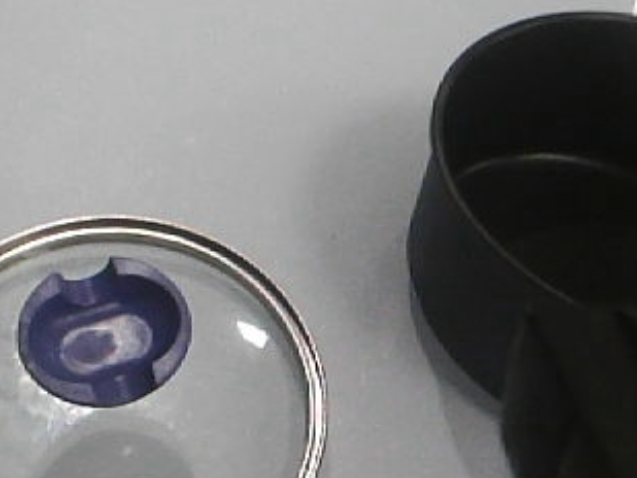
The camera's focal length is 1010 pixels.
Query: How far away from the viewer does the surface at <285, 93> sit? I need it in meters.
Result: 0.519 m
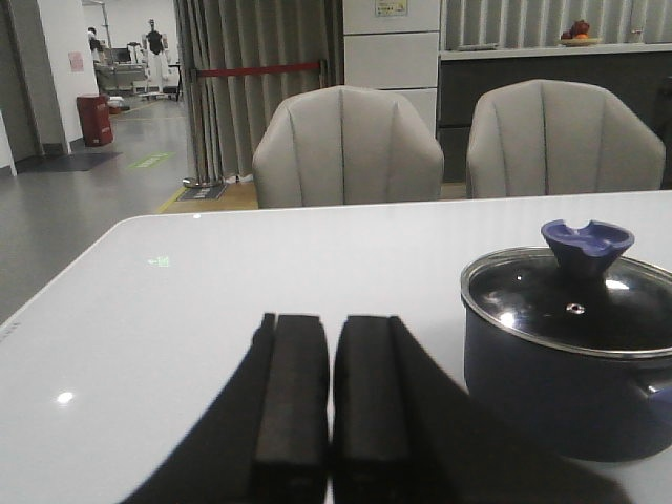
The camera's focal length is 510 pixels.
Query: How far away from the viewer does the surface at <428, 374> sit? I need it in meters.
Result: 0.089 m
